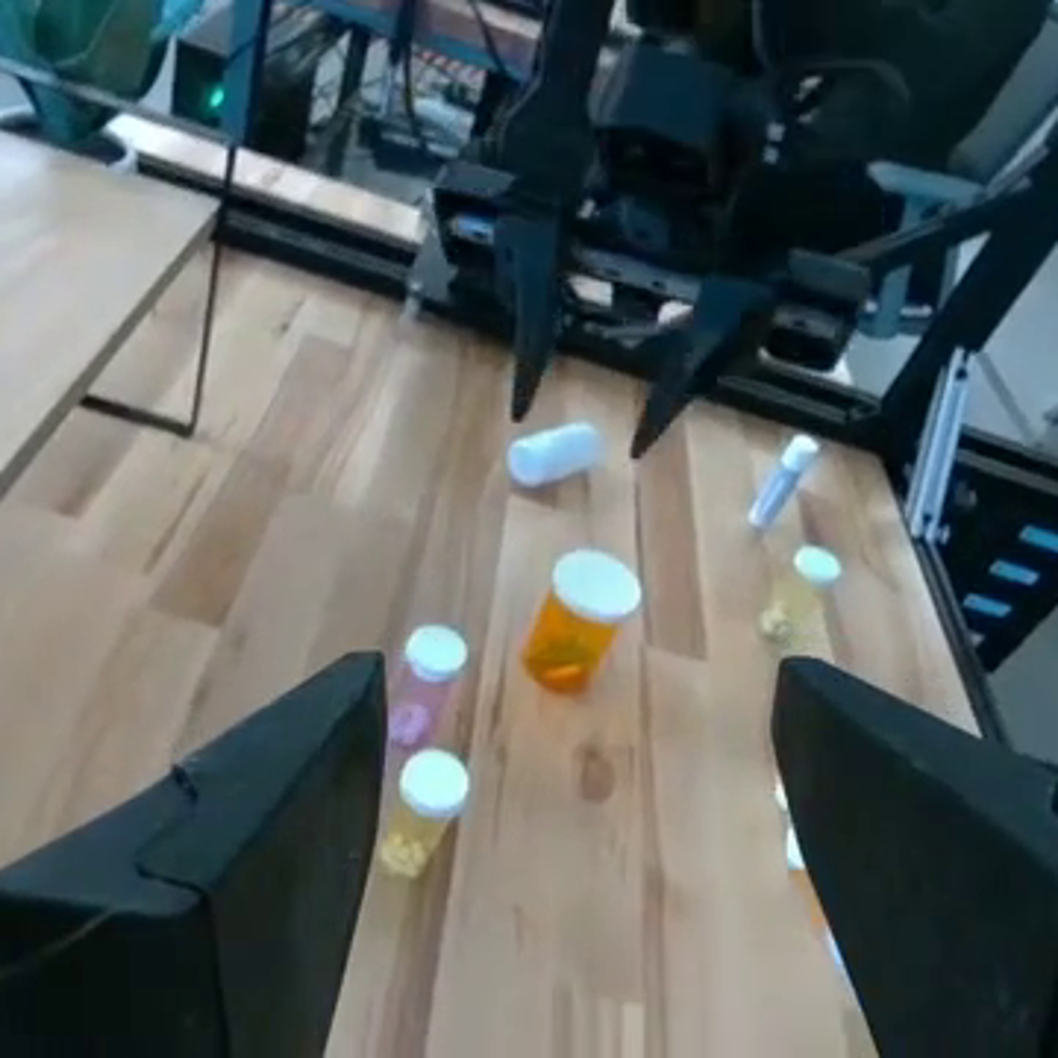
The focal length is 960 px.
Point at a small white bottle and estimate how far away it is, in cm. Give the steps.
Pixel: (553, 454)
Opposite edges: (509, 469), (601, 438)
Apparent size = √((601 − 509)² + (469 − 438)²) = 97 px
True size ≈ 6.9 cm
Distance = focal length × true size / apparent size = 960 × 6.9 / 97 = 68.3 cm
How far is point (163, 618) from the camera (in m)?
0.469
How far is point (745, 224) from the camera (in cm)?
37.1
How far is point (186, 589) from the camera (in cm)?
48.6
